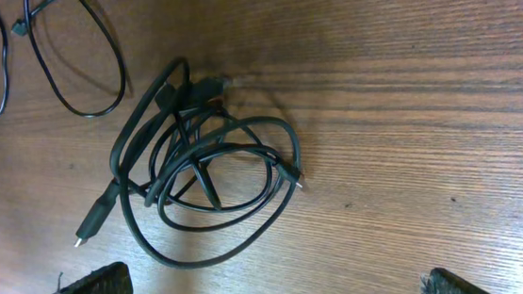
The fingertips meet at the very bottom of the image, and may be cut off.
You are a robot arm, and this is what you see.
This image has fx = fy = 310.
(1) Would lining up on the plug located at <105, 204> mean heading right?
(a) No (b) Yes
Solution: a
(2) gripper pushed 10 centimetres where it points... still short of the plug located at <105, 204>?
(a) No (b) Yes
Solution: a
